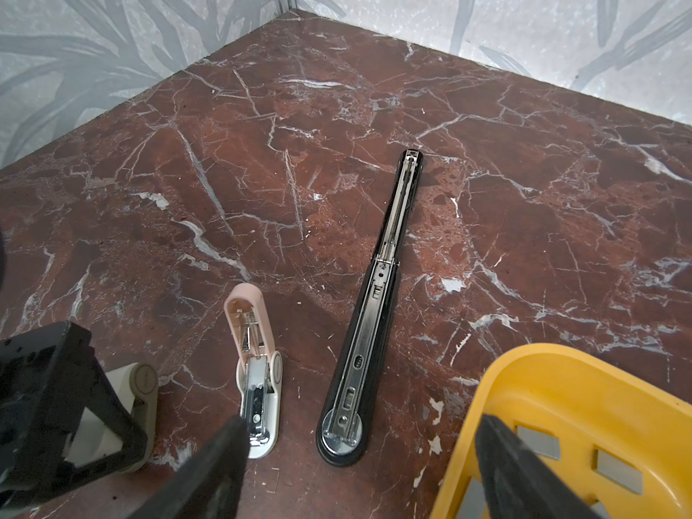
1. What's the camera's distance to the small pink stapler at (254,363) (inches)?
roughly 8.7 inches
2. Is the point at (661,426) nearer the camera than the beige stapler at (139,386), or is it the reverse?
the point at (661,426)
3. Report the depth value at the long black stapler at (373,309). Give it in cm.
roughly 23.0 centimeters
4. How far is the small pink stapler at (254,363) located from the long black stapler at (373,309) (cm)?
roughly 9.6 centimeters
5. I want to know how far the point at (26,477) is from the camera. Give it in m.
roughly 0.115 meters
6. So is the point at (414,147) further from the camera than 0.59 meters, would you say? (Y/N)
N
